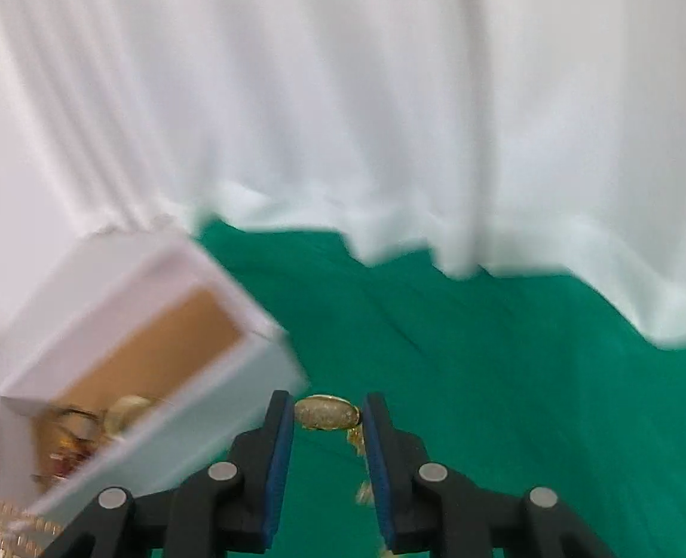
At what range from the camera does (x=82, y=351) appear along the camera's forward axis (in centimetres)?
50.2

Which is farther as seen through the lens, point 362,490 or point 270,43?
point 270,43

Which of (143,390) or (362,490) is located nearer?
(362,490)

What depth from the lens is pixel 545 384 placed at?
0.344 metres

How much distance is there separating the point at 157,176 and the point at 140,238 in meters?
0.222

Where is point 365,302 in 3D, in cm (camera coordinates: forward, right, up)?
(50.3, 3.1, -3.2)

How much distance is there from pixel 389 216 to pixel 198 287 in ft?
1.153

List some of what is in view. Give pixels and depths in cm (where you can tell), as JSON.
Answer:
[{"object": "green cloth", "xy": [539, 397], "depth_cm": 33.6}, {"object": "gold ring-and-chain necklace", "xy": [326, 412]}]

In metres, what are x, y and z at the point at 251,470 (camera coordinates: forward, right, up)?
(0.076, -0.021, -0.045)

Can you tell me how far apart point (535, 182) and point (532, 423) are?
0.266 m

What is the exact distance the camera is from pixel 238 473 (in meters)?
0.072

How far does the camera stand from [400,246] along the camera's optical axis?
56.0 cm

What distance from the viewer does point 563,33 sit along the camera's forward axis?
0.252m

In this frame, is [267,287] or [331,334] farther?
[267,287]

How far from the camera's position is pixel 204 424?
13.90 inches

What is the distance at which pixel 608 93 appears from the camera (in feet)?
0.883

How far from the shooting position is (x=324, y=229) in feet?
2.138

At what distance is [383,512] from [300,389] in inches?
14.44
